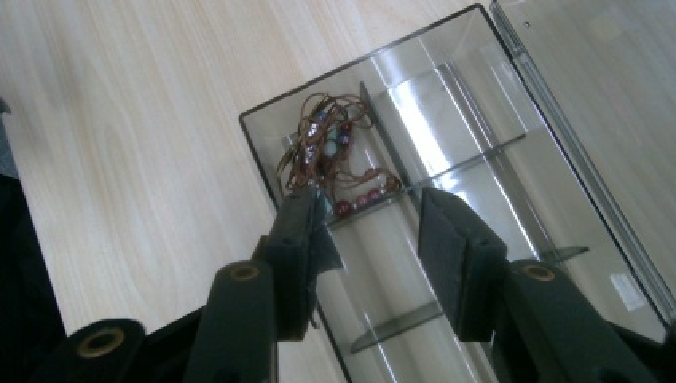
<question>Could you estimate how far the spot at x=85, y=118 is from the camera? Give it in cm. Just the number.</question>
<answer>22.1</answer>
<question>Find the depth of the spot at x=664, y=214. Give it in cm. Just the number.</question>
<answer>17.7</answer>
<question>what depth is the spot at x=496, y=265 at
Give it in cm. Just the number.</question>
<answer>7.0</answer>
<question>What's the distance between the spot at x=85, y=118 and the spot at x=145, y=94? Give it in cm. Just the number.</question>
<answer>4.3</answer>
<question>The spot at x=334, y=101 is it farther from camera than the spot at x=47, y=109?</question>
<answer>No.</answer>
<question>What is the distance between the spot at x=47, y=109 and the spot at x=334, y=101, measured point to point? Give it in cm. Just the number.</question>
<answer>19.4</answer>
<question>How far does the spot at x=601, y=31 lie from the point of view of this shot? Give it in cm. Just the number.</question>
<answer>19.3</answer>
